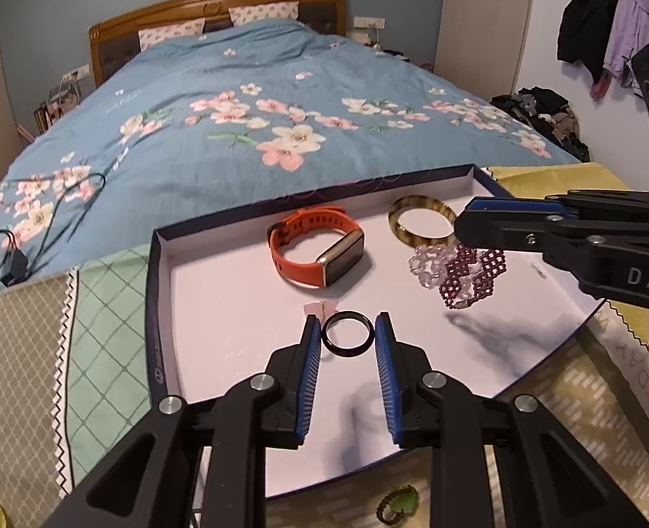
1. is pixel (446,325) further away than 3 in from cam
Yep.
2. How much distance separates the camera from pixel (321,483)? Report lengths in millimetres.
102 mm.
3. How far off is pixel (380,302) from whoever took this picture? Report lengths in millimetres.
196 mm.
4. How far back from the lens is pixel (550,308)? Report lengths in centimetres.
18.7 cm.
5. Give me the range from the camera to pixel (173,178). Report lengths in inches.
15.2 in.
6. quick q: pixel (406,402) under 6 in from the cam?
Yep.
